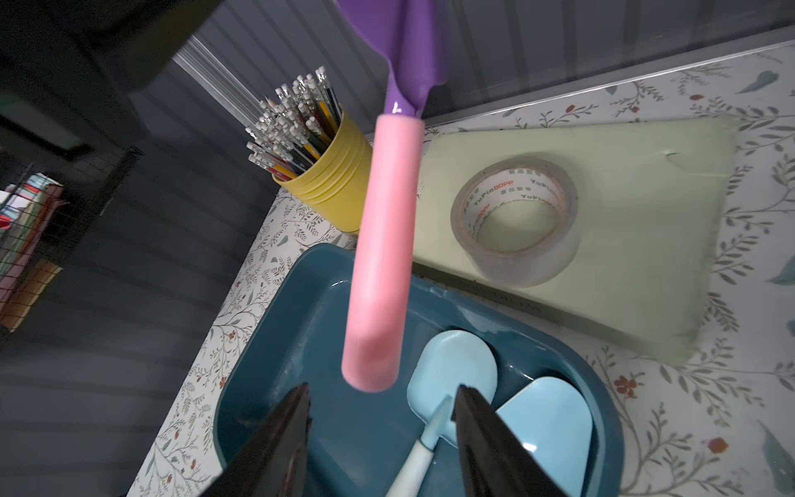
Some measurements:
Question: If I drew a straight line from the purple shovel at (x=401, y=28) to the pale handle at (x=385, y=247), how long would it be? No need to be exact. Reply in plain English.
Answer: The distance is about 7 cm.

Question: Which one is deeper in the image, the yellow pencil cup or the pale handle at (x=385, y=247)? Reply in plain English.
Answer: Farther: the yellow pencil cup

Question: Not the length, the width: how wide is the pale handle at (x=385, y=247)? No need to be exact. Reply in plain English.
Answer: My estimate is 2 cm.

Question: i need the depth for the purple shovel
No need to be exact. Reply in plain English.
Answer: Estimated at 9 cm.

